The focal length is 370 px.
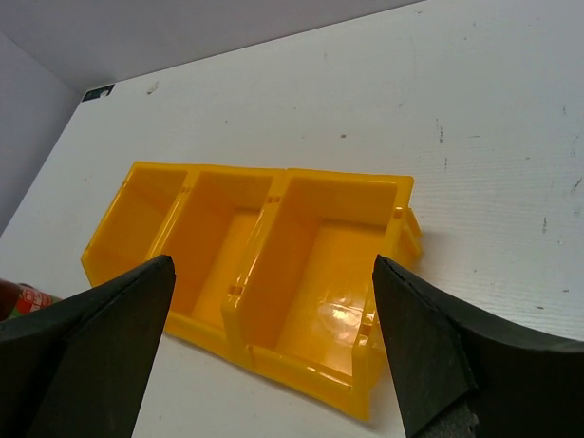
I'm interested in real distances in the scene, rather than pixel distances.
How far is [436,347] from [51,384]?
0.082 metres

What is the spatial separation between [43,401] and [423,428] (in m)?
0.087

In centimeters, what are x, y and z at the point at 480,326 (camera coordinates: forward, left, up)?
(7.9, -4.0, -2.3)

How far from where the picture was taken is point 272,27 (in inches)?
23.71

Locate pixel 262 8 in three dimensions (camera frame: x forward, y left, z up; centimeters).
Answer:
(57.7, 4.6, 32.7)

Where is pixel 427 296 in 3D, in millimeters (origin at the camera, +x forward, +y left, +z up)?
(99, -36, -21)

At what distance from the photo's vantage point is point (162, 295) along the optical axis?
0.442 feet

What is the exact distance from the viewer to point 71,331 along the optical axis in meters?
0.079

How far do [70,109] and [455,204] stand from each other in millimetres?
920

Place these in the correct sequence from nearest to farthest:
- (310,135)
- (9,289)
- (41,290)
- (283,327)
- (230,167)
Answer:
(283,327)
(230,167)
(310,135)
(9,289)
(41,290)

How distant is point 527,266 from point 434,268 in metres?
0.070

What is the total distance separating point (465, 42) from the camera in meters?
0.431

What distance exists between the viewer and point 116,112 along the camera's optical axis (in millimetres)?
762

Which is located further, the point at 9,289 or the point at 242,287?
the point at 9,289

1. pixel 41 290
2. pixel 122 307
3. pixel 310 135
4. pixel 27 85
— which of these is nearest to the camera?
pixel 122 307

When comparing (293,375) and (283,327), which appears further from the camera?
(283,327)

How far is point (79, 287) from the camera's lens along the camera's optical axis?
542mm

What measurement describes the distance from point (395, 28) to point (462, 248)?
329 millimetres

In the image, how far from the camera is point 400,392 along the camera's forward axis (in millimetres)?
113

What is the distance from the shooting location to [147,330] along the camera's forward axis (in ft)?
0.396

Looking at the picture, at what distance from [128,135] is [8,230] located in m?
0.327

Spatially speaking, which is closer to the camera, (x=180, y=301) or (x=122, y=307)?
(x=122, y=307)

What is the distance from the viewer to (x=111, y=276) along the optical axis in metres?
0.462
